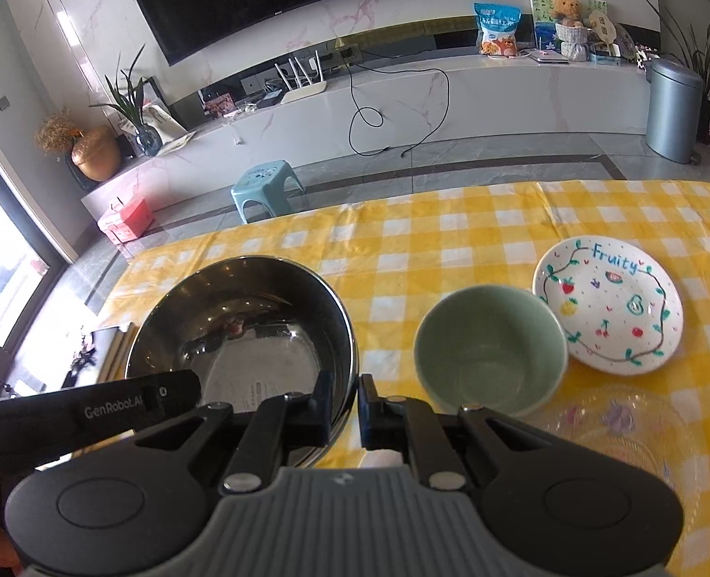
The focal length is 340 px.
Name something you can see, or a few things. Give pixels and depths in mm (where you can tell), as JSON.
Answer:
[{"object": "green bowl", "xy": [489, 348], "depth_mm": 227}, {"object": "clear glass dish", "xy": [626, 432]}, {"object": "large steel bowl", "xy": [249, 320], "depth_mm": 182}, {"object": "white plate", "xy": [612, 306], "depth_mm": 223}]

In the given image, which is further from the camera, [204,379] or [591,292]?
[591,292]

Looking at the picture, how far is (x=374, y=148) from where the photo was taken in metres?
1.314

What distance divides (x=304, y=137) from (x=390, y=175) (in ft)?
1.340

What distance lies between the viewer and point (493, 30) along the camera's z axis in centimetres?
102.5

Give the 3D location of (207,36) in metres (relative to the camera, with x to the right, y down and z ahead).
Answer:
(-0.619, -1.084, 1.101)

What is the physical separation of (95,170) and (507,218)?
2110 mm

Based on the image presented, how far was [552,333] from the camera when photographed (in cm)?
18.9

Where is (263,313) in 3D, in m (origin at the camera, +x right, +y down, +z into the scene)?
(-0.049, 0.013, 0.181)

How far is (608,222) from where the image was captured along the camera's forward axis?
28.7 cm

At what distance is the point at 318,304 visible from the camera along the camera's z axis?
0.525ft

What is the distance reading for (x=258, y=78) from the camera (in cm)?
134.7

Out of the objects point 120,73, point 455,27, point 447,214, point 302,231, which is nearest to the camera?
point 447,214

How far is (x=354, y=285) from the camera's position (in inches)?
12.78

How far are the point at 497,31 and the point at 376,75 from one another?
54.2cm

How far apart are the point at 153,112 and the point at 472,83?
147.4 centimetres

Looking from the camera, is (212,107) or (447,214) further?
(212,107)

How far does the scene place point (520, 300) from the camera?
20.9 cm
